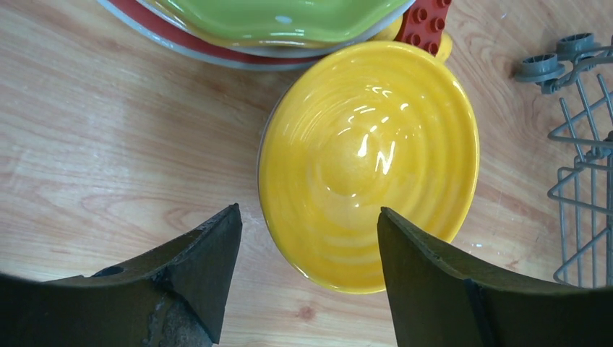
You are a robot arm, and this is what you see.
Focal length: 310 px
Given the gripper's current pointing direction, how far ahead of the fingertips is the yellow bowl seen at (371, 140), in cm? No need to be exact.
5
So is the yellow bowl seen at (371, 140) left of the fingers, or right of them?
right
